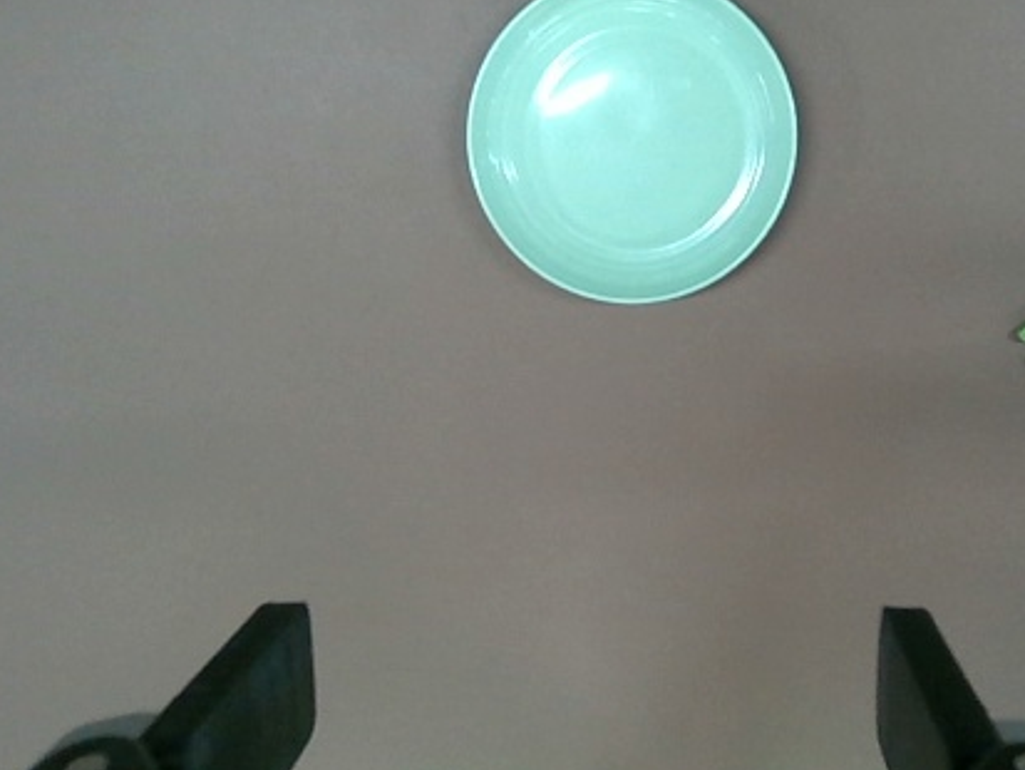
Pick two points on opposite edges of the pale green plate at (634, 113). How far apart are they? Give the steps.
True size ≈ 19.9 cm
Edge pixels: (467, 136), (795, 136)
Size in the image = 795 - 467 = 328 px
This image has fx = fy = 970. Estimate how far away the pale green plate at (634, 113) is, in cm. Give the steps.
Distance from the camera = focal length * true size / size in the image = 970 * 19.9 / 328 = 58.9 cm
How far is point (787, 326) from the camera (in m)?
0.620
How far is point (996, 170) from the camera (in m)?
0.595
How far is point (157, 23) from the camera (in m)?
0.609
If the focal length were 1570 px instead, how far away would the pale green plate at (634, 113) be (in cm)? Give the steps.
Distance from the camera = focal length * true size / size in the image = 1570 * 19.9 / 328 = 95.3 cm
